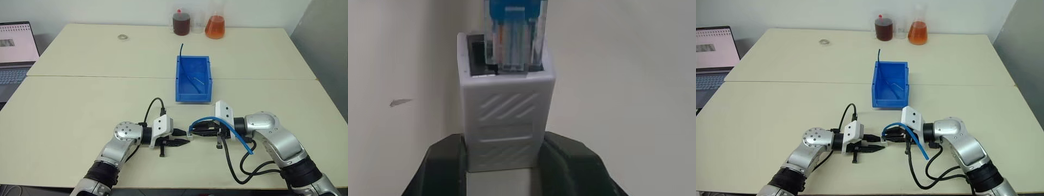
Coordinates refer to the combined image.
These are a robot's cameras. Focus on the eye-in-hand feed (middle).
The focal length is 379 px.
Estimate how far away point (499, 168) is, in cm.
9.9
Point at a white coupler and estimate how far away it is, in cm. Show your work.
Position in the image: (505, 109)
Endpoints: (463, 103), (550, 96)
Span in the image = sqrt((550 - 463)^2 + (103 - 96)^2) = 87 px
Physical span: about 1.9 cm
Distance from the camera = focal length * physical span / span in the image = 379 * 1.9 / 87 = 8.3 cm
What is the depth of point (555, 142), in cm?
8.8
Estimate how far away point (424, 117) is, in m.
0.115
